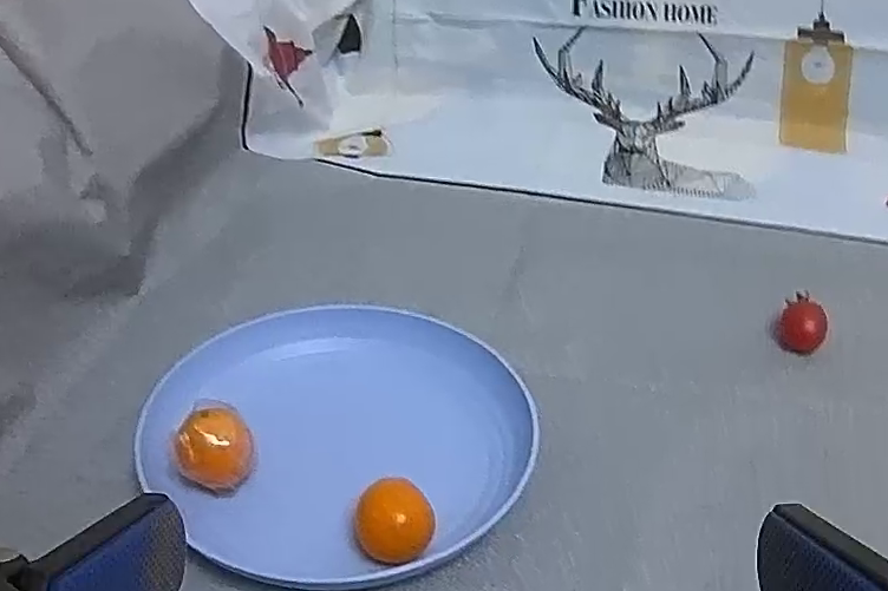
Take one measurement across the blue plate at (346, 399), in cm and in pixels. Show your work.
Physical span ~ 19.3 cm
Opposite edges: (135, 447), (536, 447)
Span in pixels = 536 - 135 = 401 px
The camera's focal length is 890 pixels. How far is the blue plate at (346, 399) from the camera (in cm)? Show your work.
Distance = focal length * physical span / span in pixels = 890 * 19.3 / 401 = 42.8 cm
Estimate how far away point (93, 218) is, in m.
0.488
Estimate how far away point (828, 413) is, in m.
0.458
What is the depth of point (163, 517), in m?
0.119
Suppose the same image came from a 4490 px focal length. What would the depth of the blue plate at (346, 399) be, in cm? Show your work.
Distance = focal length * physical span / span in pixels = 4490 * 19.3 / 401 = 216.1 cm
